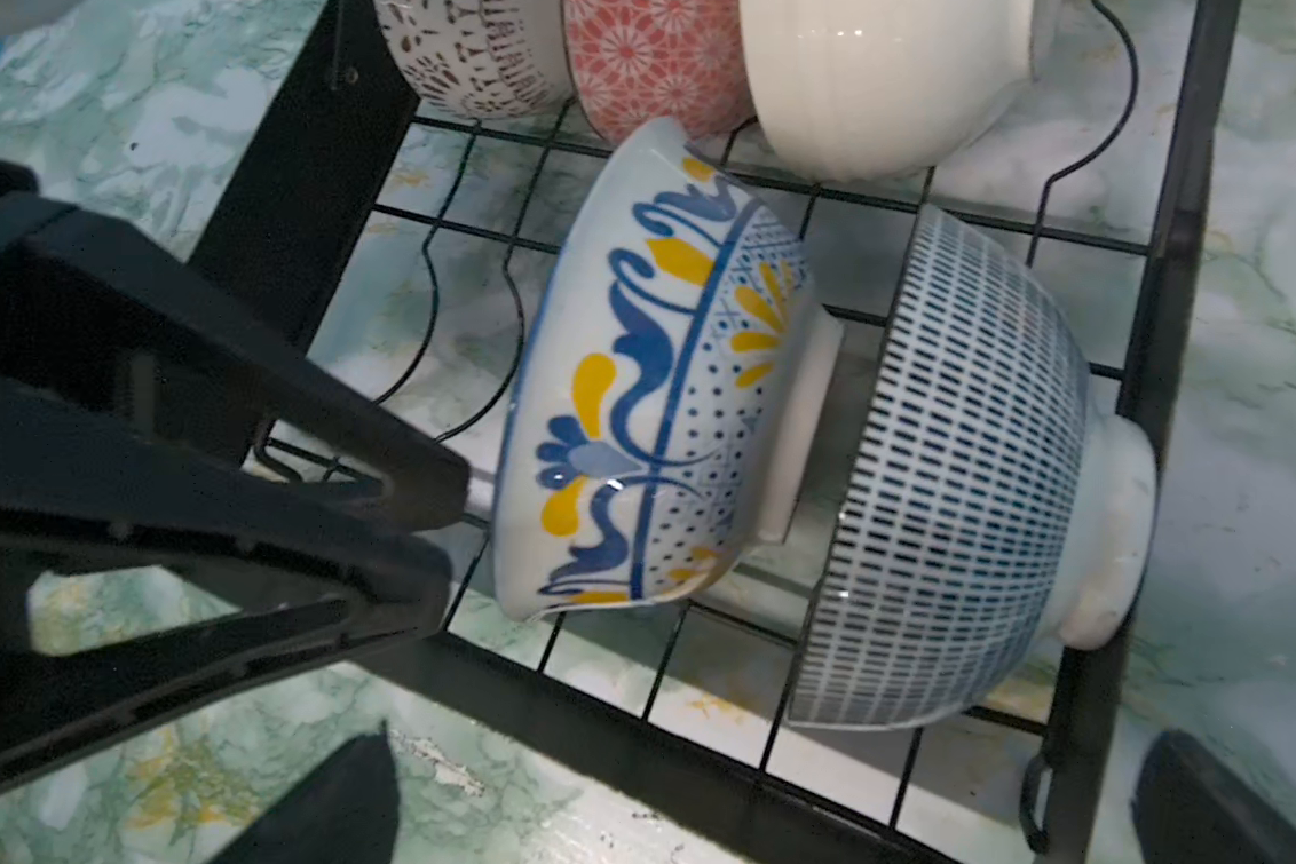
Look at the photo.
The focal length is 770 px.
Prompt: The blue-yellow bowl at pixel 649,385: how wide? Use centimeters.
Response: 5.2 cm.

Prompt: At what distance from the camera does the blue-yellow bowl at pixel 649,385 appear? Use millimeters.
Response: 147 mm.

